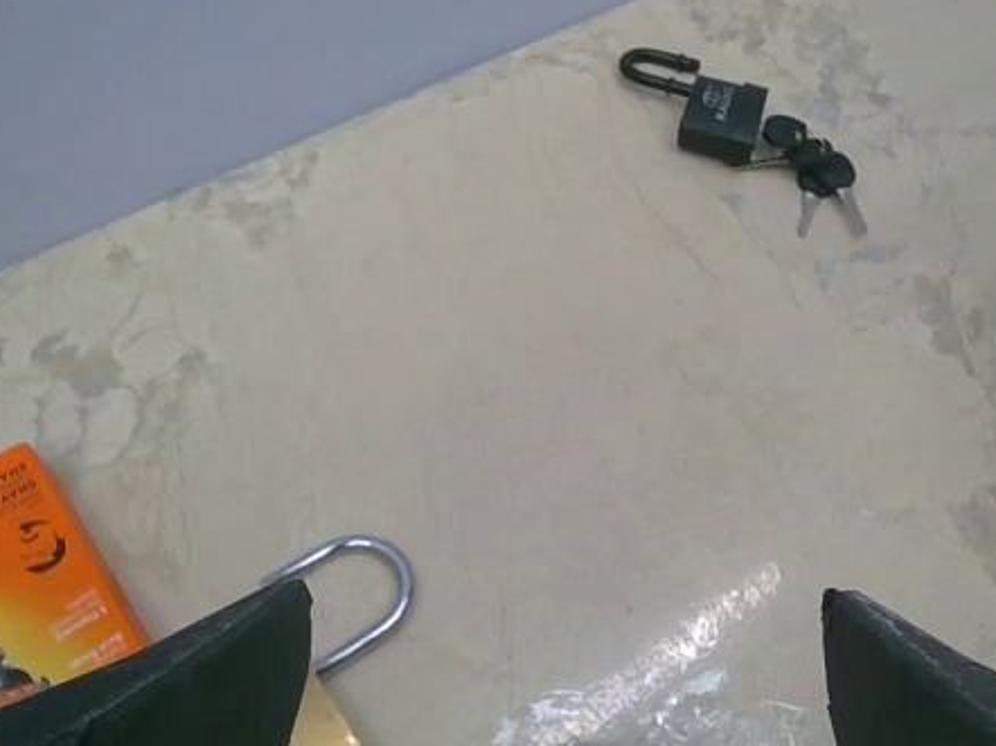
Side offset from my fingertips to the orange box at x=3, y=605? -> Roughly 9.6in left for the orange box at x=3, y=605.
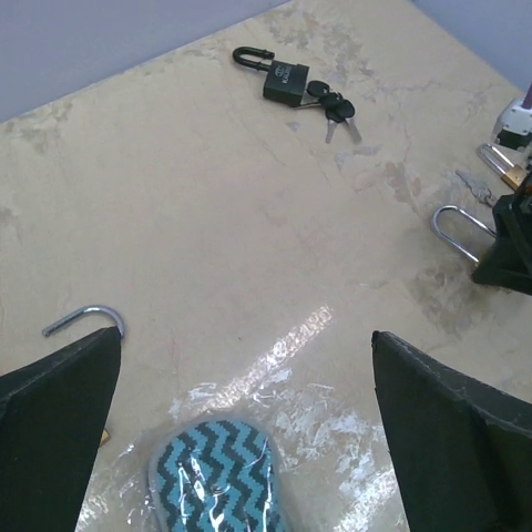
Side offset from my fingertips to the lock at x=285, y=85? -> Roughly 1.2in right for the lock at x=285, y=85.
